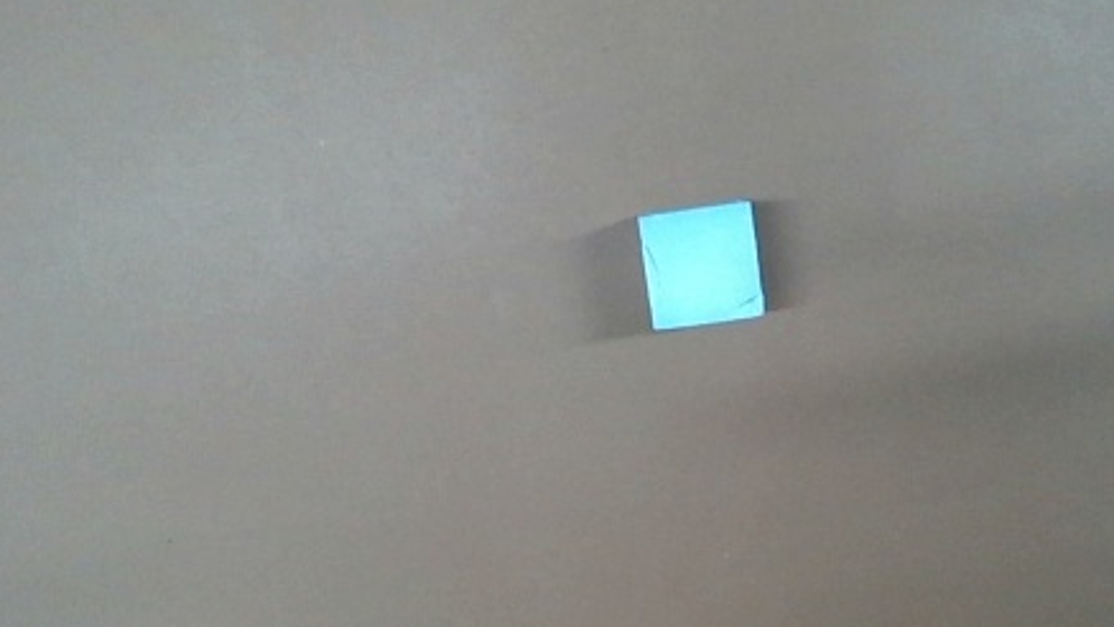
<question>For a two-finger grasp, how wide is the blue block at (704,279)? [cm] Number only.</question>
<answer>6</answer>
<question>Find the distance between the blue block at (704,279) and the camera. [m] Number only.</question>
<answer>0.56</answer>
